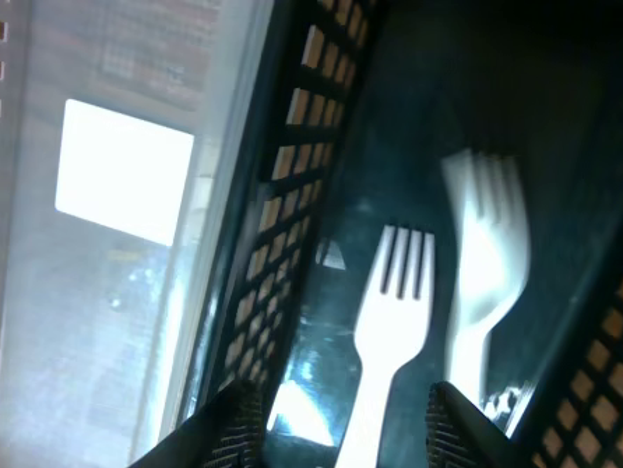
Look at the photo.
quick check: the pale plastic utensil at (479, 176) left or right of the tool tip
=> Easy: right.
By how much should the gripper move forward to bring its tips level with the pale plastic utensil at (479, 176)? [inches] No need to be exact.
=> It's 3 in.
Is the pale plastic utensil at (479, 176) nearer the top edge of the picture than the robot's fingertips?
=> Yes.
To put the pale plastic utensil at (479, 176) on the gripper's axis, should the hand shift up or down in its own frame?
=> Move the gripper up.
